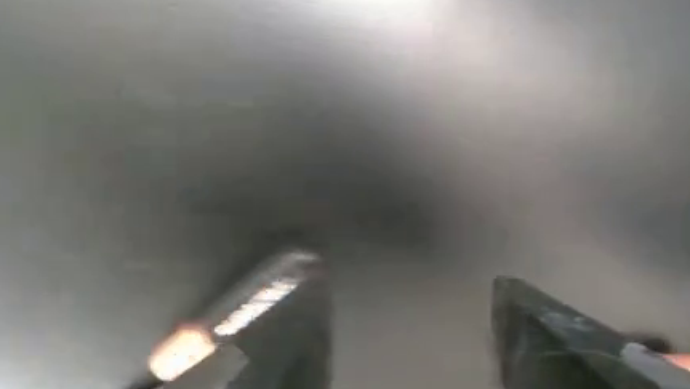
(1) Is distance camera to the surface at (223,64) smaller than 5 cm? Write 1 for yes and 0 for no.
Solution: 0
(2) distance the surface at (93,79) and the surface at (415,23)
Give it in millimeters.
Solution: Looks like 74 mm.
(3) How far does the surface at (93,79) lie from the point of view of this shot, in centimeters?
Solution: About 11.7 cm from the camera.
